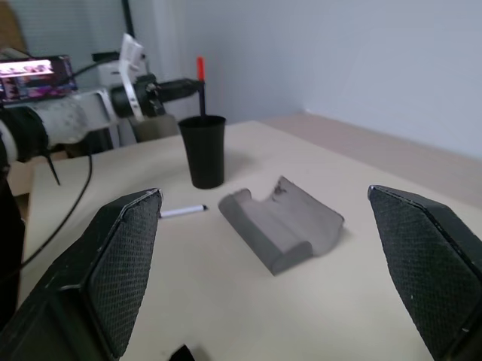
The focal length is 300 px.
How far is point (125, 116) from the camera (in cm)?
45.1
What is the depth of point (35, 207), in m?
0.496
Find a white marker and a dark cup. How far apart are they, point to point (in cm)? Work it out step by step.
White marker: at (198, 208), depth ≈ 46.9 cm
Dark cup: at (203, 171), depth ≈ 50.8 cm
Offset across the image ≈ 6.1 cm
Depth offset = 50.8 − 46.9 = 3.9 cm
Distance = √(offset across the image² + depth offset²) = √(6.1² + 3.9²) = 7.2 cm
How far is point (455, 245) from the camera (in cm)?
6.3
